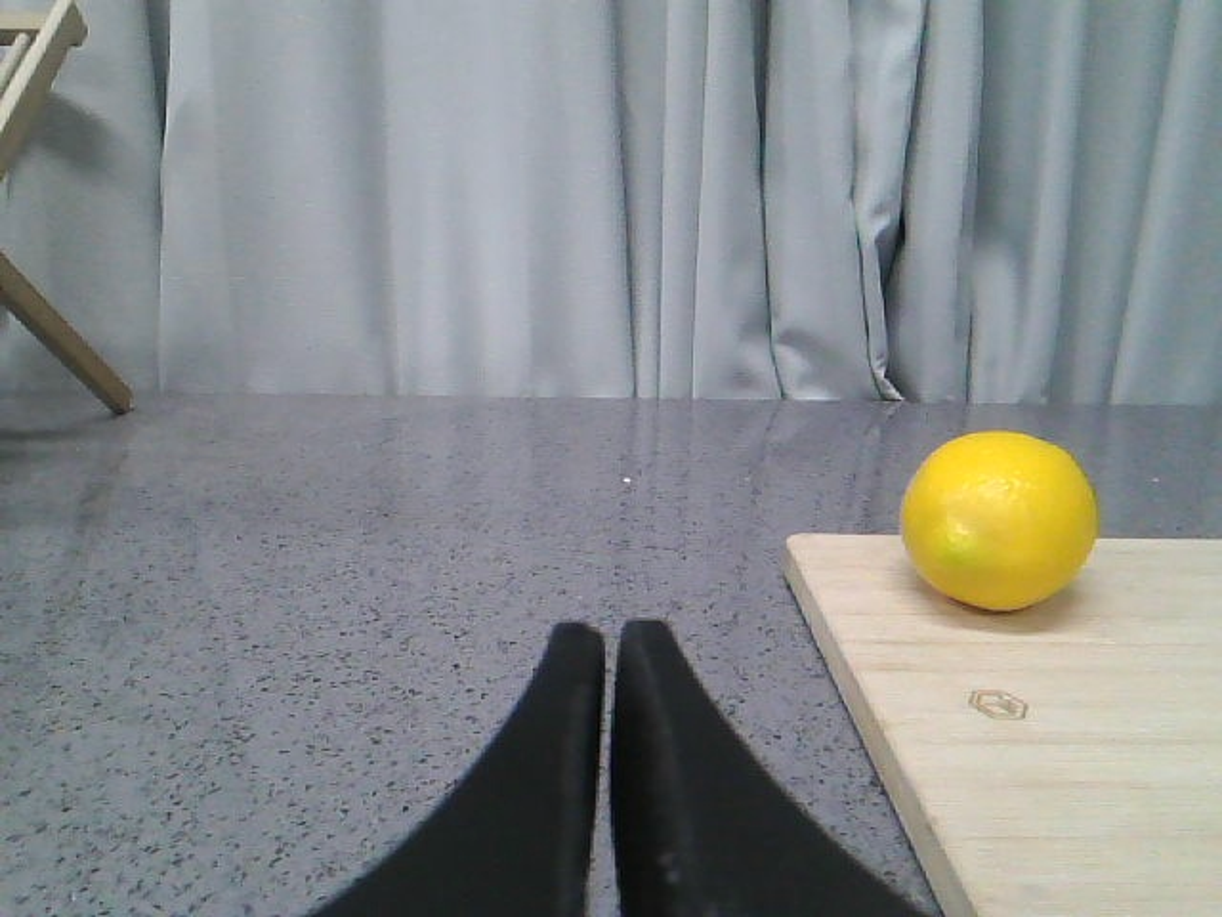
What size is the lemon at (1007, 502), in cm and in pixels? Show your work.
True size ≈ 7.0 cm
Edge pixels: (958, 602), (1039, 440)
Size in the image = √((1039 − 958)² + (602 − 440)²) = 181 px
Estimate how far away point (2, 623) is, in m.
0.374
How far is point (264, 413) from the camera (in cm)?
68.6
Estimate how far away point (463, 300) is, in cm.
73.2
